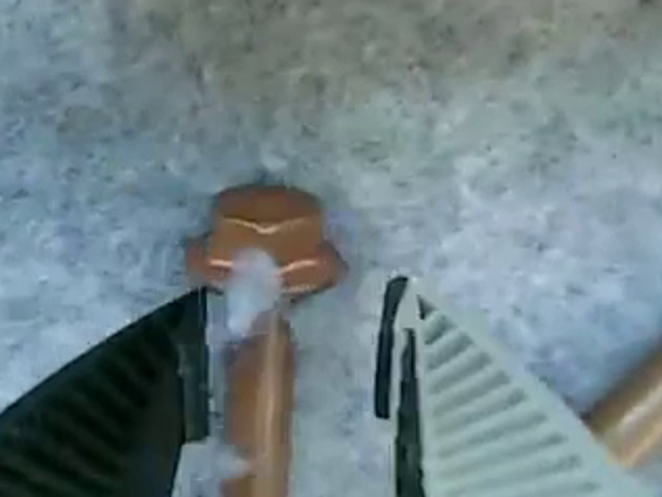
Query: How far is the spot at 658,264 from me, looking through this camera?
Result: The camera is 0.131 metres from the spot at 658,264.
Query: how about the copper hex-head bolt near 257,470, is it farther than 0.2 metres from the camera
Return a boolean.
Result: false
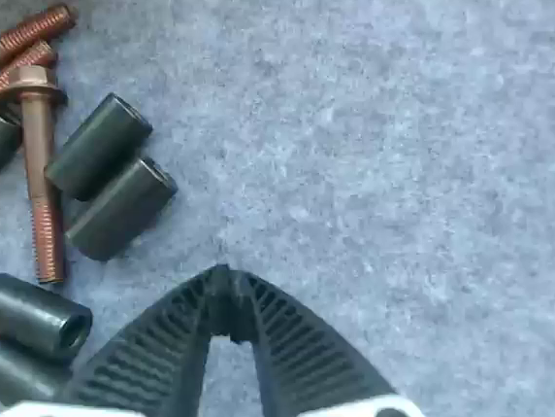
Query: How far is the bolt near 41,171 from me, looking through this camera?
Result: The camera is 0.154 metres from the bolt near 41,171.
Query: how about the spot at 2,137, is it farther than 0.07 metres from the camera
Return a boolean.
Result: true
